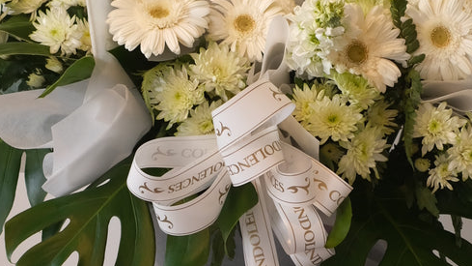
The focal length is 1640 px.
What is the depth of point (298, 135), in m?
1.60
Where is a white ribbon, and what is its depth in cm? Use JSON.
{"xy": [304, 247], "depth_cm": 163.1}
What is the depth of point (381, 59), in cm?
158.9
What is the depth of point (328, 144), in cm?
164.8
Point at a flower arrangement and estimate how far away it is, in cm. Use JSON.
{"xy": [296, 16], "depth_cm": 154.4}
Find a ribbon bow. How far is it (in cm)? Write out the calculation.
Location: (238, 165)
Edges: (135, 155), (348, 192)
Span in the image = √((348 - 135)² + (192 - 155)²) = 216 px
True span ≈ 21.2 cm
Depth = focal length · true span / span in the image = 1640 · 21.2 / 216 = 161.0 cm
